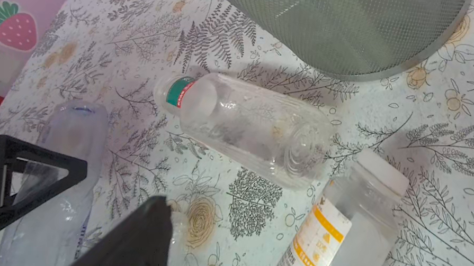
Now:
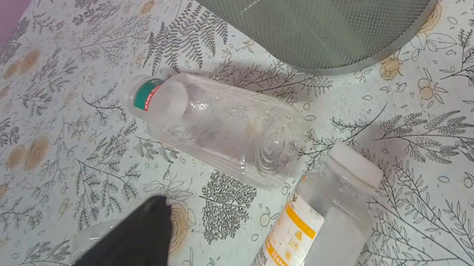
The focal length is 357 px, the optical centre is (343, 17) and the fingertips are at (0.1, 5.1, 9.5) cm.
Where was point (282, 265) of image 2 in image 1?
out of view
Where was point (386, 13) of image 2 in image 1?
[416, 23]
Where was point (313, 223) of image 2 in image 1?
[341, 226]
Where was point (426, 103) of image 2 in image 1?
[453, 114]
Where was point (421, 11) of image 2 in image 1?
[450, 22]
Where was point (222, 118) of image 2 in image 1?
[249, 118]
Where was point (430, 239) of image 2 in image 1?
[455, 250]
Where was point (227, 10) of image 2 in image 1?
[263, 14]
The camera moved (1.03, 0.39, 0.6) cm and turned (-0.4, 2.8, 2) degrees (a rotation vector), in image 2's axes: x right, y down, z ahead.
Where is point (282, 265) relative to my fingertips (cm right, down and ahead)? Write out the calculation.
In image 1: out of view, so can't triangulate
Depth ≈ 21.7 cm
Right of the camera ≈ -3.8 cm
Down from the camera ≈ 14.2 cm
Offset = (right, down, depth) − fingertips = (-3.8, 14.2, 21.7) − (0.1, 5.1, 9.5) = (-3.9, 9.1, 12.2) cm
Between the fingers? no
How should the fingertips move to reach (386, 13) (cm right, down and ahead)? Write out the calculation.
In image 1: (416, 23)
Lens distortion: small
Without the rotation = (416, 23) rotated by (0.4, -2.8, -2) degrees = (398, 18)
Parallax in x = 398 − 386 = 12 px
Pixels from centre = 398 − 343 = 55 px
Depth = (focal length × move right − pixels from centre × move ahead) ÷ parallax = (357 × 1.03 − 55 × 0.6) ÷ 12 = (367.71 − 33) ÷ 12 = 334.71 ÷ 12 = 27.9 cm
Right of the camera = (x − centre x) × depth ÷ focal length = (386 − 343) × 27.9 ÷ 357 = 3.4 cm
Down from the camera = (y − centre y) × depth ÷ focal length = (13 − 17) × 27.9 ÷ 357 = -0.3 cm
Offset = (right, down, depth) − fingertips = (3.4, -0.3, 27.9) − (0.1, 5.1, 9.5) = (3.3, -5.4, 18.4) cm
Between the fingers? no
